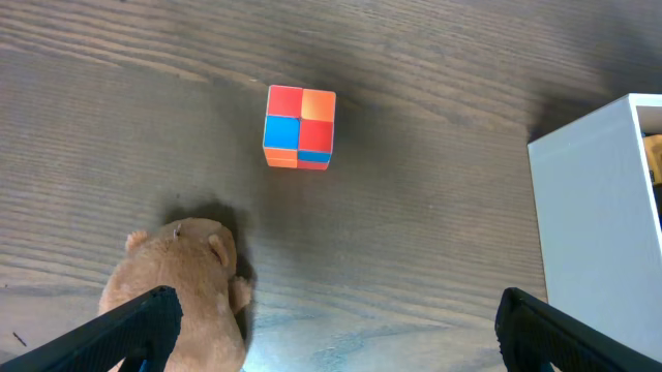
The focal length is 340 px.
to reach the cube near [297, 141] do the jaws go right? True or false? false
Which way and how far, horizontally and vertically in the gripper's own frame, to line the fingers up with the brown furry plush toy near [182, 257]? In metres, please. 0.09 metres to the left; 0.05 metres down
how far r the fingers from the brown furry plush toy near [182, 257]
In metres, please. 0.13 metres
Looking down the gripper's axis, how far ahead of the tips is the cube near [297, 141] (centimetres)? 16 centimetres
